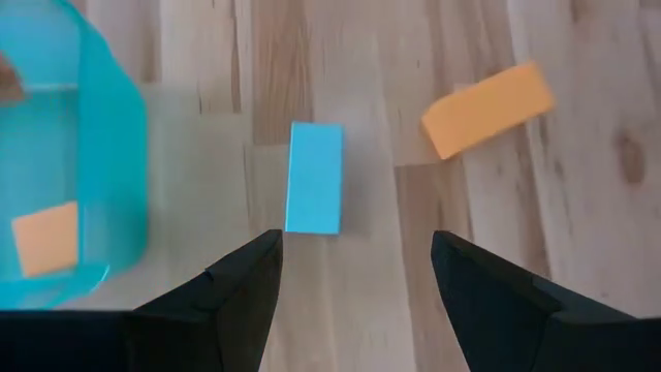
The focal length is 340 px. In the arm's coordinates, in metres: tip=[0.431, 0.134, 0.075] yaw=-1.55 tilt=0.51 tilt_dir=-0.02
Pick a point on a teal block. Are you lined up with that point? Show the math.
Teal block: at (313, 217)
Where the gripper would land: (348, 245)
Error right in the image: about -0.020 m
Error up in the image: about 0.015 m
Image right, in the arm's axes = (cos(yaw), sin(yaw)) = (cos(-1.55), sin(-1.55)) = (0.021, -1.000)
Image up, in the arm's axes = (-sin(yaw), cos(yaw)) = (1.000, 0.021)
Move = error right * image right + error up * image up = -0.020 * (0.021, -1.000) + 0.015 * (1.000, 0.021) = (0.015, 0.020) m
Target = tip + move = (0.431, 0.134) + (0.015, 0.020) = (0.446, 0.154) m
Length of the move = sqrt(0.015^2 + 0.020^2) = 0.025 m
Lined up (within 0.02 m)? 0.025 >= 0.02, so no
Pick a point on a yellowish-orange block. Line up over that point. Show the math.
Yellowish-orange block: at (497, 103)
Where the gripper would land: (348, 245)
Error right in the image: about 0.079 m
Error up in the image: about 0.074 m
Image right, in the arm's axes = (cos(yaw), sin(yaw)) = (cos(-1.55), sin(-1.55)) = (0.021, -1.000)
Image up, in the arm's axes = (-sin(yaw), cos(yaw)) = (1.000, 0.021)
Move = error right * image right + error up * image up = 0.079 * (0.021, -1.000) + 0.074 * (1.000, 0.021) = (0.076, -0.077) m
Target = tip + move = (0.431, 0.134) + (0.076, -0.077) = (0.507, 0.057) m
Length of the move = sqrt(0.076^2 + (-0.077)^2) = 0.108 m
Lined up before the move (within 0.02 m)? 0.108 >= 0.02, so no
